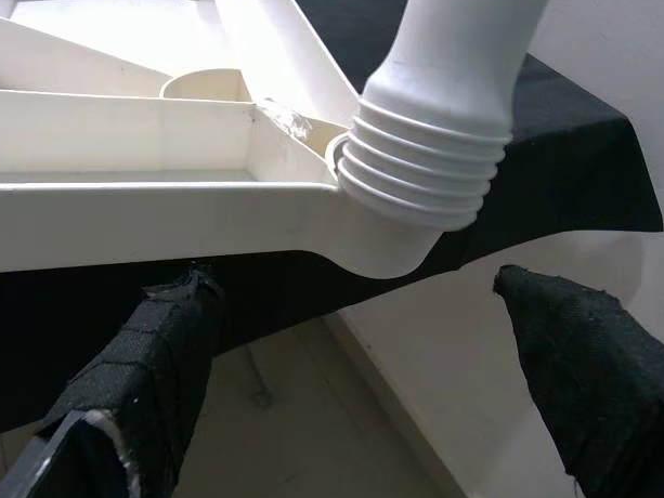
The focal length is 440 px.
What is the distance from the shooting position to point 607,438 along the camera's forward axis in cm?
6.8

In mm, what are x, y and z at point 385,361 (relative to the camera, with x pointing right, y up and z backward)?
(104, -222, -869)

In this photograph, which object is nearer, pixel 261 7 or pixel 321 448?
pixel 261 7

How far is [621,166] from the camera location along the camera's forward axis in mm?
340

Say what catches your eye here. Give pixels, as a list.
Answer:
- corner socket (379, 244)

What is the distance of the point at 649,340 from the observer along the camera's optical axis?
6.9 cm

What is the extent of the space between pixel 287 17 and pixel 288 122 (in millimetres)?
119

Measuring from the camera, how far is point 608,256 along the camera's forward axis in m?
0.446

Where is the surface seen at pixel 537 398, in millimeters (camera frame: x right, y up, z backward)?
(41, -30, -86)

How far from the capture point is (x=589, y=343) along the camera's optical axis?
0.073 metres

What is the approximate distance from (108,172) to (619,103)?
43.2cm

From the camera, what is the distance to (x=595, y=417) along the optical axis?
0.231ft

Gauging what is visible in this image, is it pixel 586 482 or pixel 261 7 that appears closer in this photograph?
pixel 586 482

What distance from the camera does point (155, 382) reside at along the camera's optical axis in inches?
2.69

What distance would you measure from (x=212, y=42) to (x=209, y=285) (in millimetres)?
211

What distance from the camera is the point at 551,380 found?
81mm

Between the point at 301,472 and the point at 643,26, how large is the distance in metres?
0.797

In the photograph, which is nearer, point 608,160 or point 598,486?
point 598,486
